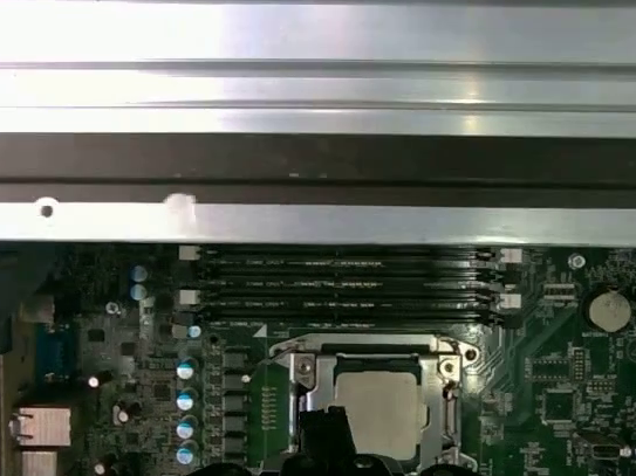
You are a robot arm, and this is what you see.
How far off is the spot at pixel (125, 97) from the green motherboard seen at (558, 406) in centimeters? Answer in JSON.
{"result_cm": 27.7}

what is distance of the thin silvery metal frame plate seen at (445, 397) to the camera
I need it in centimeters. Answer in JSON.
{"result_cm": 22.4}

Need depth of the green motherboard seen at (558, 406) from the camera. I need it in centimeters. Answer in JSON.
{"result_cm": 23.3}

Can you tell if the spot at pixel (558, 211) is closer to the camera than the spot at pixel (168, 104)? Answer in JSON.
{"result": true}

Can you measure the spot at pixel (28, 140) to the thin silvery metal frame plate seen at (445, 397) in centimeters? Answer in JSON.
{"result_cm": 20.6}

Ranking the spot at pixel (28, 140) and the spot at pixel (125, 97) by distance from the camera, which comes out farther? Answer in JSON.
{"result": "spot at pixel (125, 97)"}

How far is it from the spot at pixel (39, 383) over to the spot at pixel (168, 104) in centimeters? Answer in JSON.
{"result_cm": 15.6}

